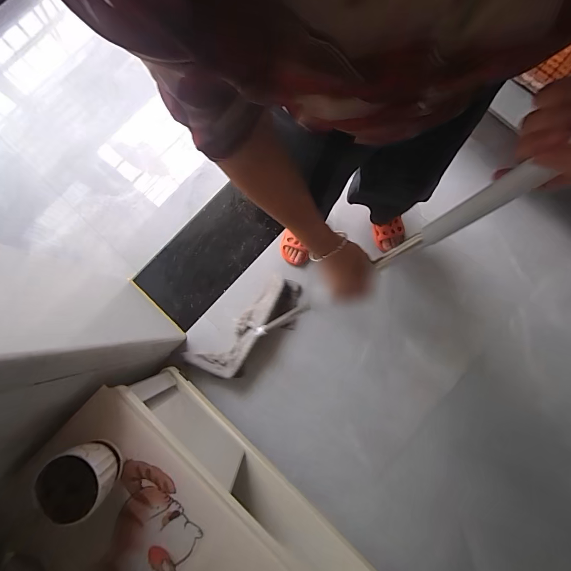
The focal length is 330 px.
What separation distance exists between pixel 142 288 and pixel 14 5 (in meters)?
1.482

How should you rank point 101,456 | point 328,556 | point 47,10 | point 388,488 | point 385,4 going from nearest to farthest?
point 385,4
point 101,456
point 328,556
point 388,488
point 47,10

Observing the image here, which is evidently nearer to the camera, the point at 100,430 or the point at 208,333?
the point at 100,430

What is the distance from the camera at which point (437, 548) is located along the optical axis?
1067 mm

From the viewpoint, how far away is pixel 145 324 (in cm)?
115.2

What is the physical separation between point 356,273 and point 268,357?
0.724 meters

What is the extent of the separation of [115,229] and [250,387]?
740mm

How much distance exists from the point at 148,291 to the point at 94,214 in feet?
1.145

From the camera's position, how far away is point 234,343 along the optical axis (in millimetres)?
1114

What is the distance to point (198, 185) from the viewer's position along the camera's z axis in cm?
121.9

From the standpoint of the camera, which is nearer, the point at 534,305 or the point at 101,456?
the point at 101,456

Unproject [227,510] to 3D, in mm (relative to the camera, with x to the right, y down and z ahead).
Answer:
(-122, 463, 688)

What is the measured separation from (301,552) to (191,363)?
62.2 cm

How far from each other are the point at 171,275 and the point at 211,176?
399mm

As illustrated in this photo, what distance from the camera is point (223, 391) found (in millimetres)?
1085

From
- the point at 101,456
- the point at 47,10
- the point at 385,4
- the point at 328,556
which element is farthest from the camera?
the point at 47,10

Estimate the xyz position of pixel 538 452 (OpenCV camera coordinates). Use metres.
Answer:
(0.850, 0.560, 1.133)

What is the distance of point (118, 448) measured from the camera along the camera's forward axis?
26.29 inches

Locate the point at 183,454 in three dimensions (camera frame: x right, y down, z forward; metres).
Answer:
(-0.220, 0.360, 0.709)

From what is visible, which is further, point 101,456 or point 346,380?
point 346,380

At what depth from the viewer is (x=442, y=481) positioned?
3.768ft

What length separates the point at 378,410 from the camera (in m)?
1.133

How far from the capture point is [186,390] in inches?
40.40
